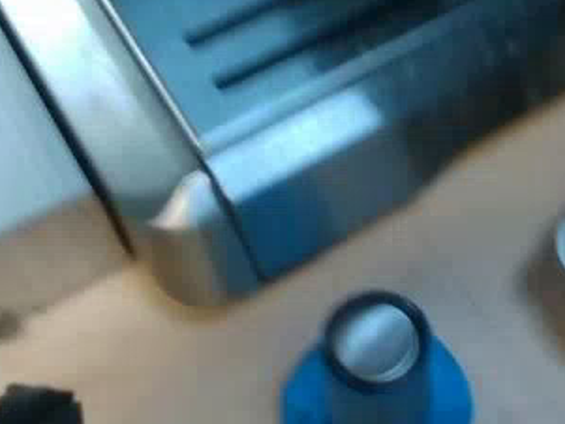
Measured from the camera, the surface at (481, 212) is 13in away.
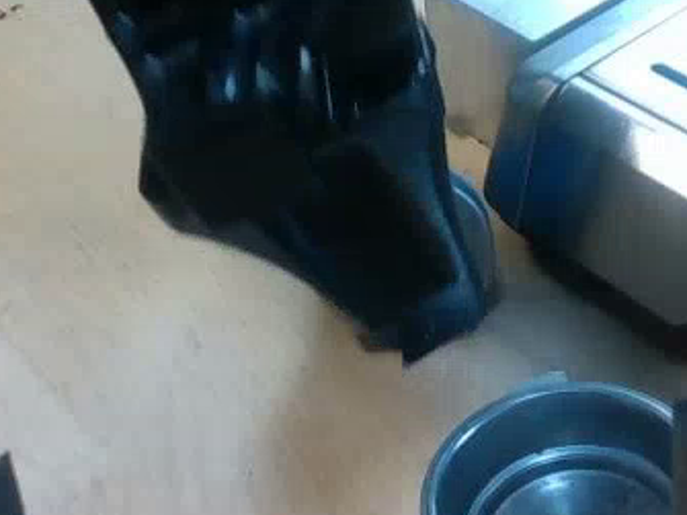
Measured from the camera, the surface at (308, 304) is 14in away.
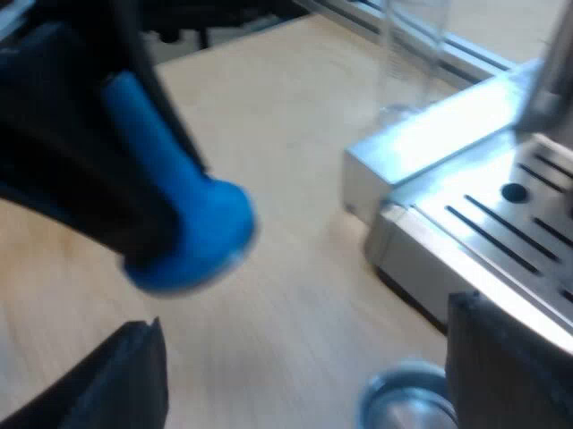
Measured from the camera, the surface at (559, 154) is 14in away.
